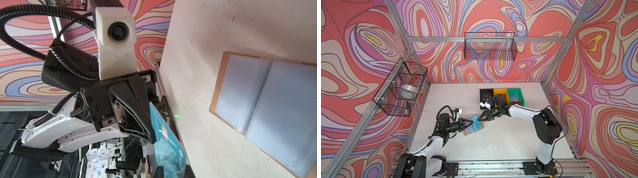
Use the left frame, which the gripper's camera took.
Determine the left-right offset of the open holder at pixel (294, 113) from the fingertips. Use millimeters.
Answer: Probably 124 millimeters right.
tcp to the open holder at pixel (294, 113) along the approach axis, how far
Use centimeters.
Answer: Approximately 4.7 centimeters.
